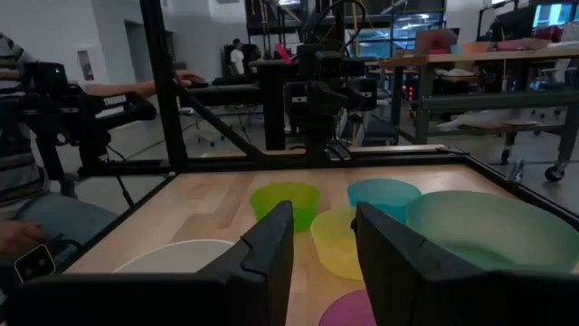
Q: Quick one: depth of the spot at pixel column 333, row 148? Reply in plain English.
A: It's 29.6 inches away.
Q: Give me the range from the camera to the spot at pixel column 15, row 23. Reply in plain English.
A: 140.0 inches.
Q: Taking depth into account, what's the distance between the spot at pixel column 379, row 282 and the spot at pixel column 555, row 260? Reply in plain English.
A: 13.4 inches or so.
Q: Estimate depth: the spot at pixel column 379, row 282. Reply in plain English.
A: Approximately 3.1 inches.
Q: I'm trying to tell which is farther from the camera, the spot at pixel column 187, row 33 or the spot at pixel column 291, row 302. Reply in plain English.
A: It's the spot at pixel column 187, row 33.
Q: What's the z-distance of the spot at pixel column 555, row 260 from the camera? Reply in plain English.
A: The camera is 11.8 inches from the spot at pixel column 555, row 260.
